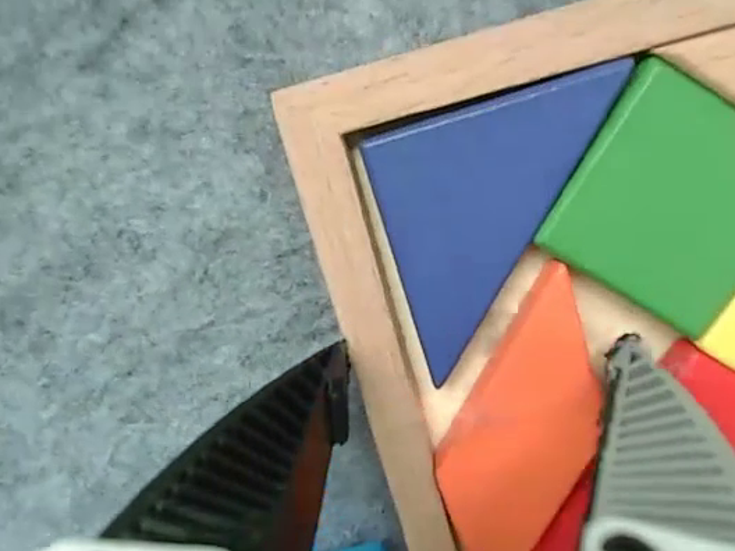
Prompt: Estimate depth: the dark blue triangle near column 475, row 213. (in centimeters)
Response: approximately 11 centimeters

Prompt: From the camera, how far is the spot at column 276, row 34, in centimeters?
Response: approximately 11 centimeters

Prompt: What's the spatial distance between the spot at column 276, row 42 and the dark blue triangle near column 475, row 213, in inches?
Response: approximately 2 inches

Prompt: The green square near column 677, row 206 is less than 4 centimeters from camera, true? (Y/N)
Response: N

